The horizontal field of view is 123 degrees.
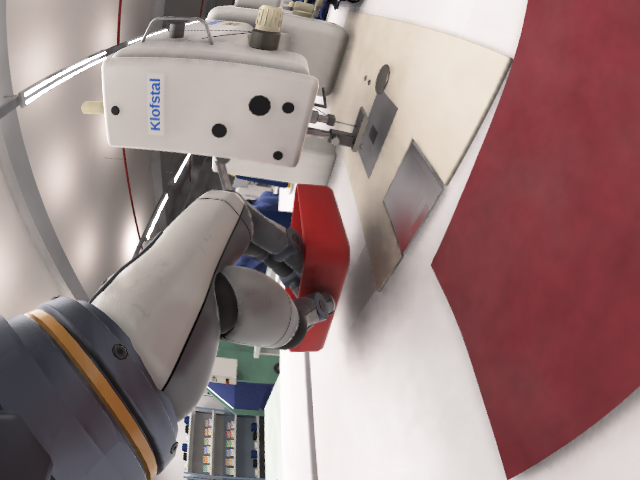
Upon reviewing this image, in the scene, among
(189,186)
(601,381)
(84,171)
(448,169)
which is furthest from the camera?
(189,186)

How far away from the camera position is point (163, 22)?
355.6 centimetres

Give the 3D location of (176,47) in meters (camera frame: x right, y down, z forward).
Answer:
(-0.110, -0.147, 0.176)

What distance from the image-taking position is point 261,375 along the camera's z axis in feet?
8.495

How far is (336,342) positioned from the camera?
302 millimetres

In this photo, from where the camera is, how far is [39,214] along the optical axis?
6.386 ft

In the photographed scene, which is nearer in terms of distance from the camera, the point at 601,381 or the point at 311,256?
the point at 601,381

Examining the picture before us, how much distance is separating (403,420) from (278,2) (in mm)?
551

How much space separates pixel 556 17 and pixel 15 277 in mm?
3583

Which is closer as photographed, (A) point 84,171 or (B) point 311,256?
(B) point 311,256

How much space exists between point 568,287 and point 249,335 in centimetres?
11.0

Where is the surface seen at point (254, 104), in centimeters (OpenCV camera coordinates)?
(-4.5, -9.4, 18.9)

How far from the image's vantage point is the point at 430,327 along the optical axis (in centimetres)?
15.1

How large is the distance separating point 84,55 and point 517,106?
4.138 metres

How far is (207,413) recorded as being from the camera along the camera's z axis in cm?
444.4

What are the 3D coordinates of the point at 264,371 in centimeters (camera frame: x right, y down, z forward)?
(-53.1, 125.8, 262.6)

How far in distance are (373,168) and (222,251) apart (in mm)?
189

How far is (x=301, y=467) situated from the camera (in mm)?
364

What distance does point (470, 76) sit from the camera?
0.425 ft

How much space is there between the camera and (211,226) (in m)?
0.106

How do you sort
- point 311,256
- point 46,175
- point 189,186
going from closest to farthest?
point 311,256, point 46,175, point 189,186

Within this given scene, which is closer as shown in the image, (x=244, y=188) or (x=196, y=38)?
(x=196, y=38)

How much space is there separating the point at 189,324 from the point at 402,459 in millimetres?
158
